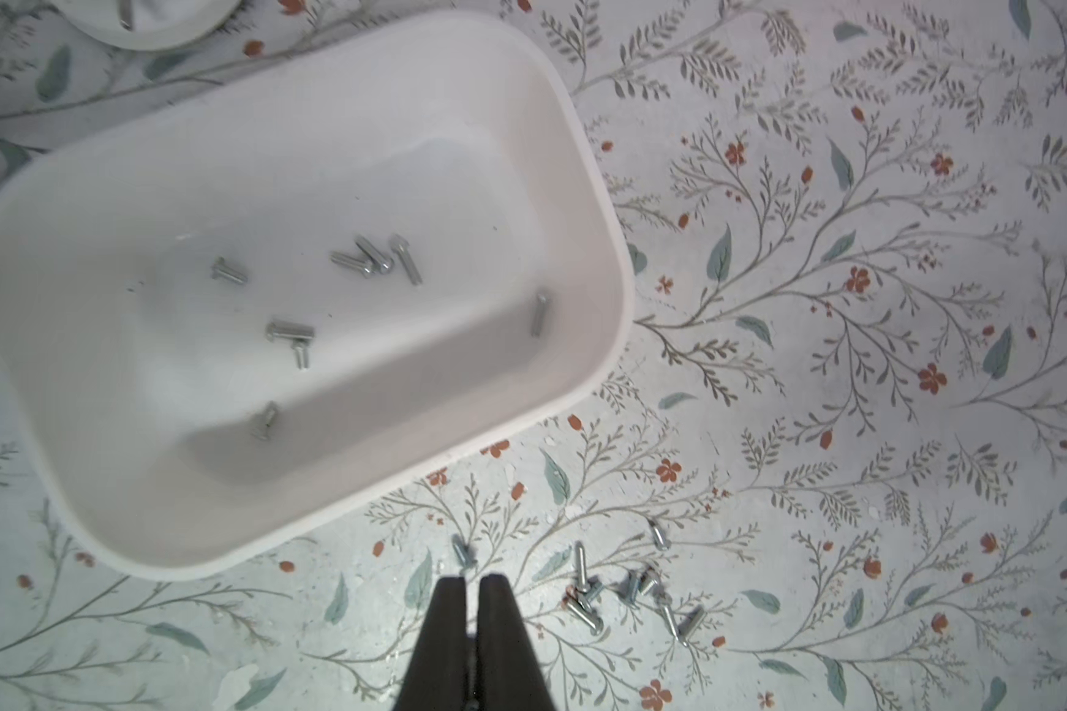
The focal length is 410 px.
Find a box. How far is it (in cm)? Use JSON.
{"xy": [614, 267], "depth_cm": 18.3}
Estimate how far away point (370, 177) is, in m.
0.22
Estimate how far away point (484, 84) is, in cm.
20.3
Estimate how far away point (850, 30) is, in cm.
24.9
